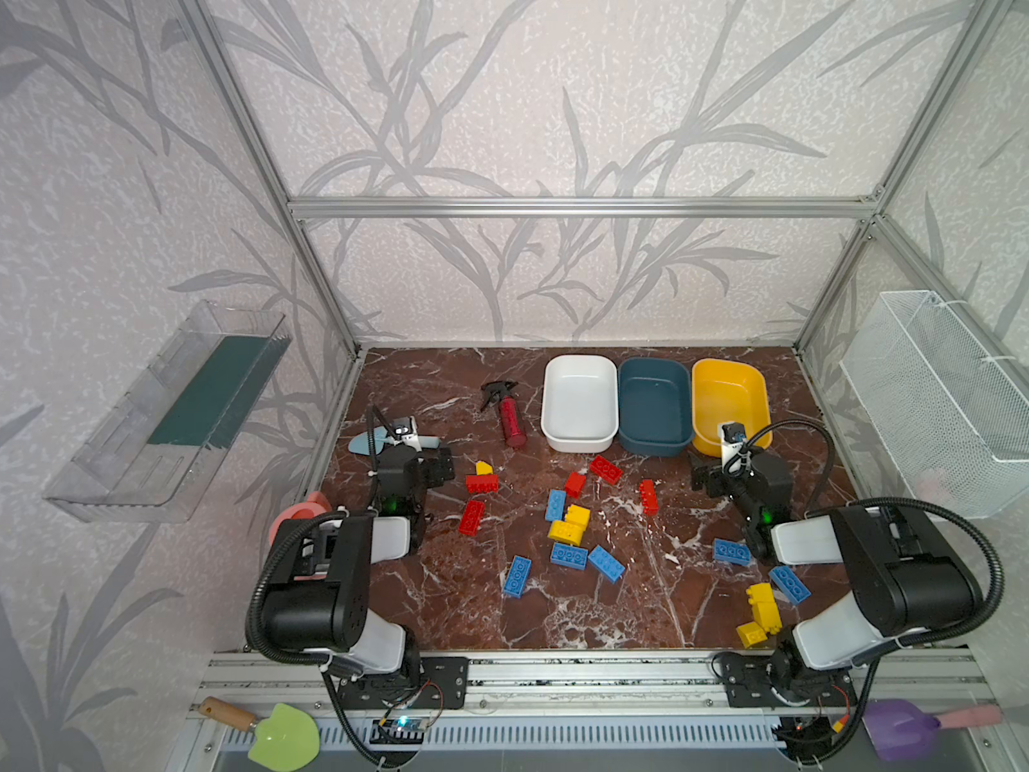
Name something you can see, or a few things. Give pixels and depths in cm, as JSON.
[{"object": "red brick", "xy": [648, 492], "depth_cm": 93.7}, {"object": "red brick", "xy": [599, 466], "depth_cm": 98.4}, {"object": "yellow square brick", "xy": [575, 513], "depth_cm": 90.7}, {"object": "yellow curved brick", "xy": [570, 533], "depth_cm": 89.5}, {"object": "purple toy shovel", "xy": [898, 729], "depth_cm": 70.3}, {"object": "blue brick", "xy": [611, 568], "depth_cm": 85.6}]
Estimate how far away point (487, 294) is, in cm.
115.9
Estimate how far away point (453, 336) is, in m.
1.256
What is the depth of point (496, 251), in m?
1.065
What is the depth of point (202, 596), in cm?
76.1
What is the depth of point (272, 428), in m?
0.951
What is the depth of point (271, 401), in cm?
94.5
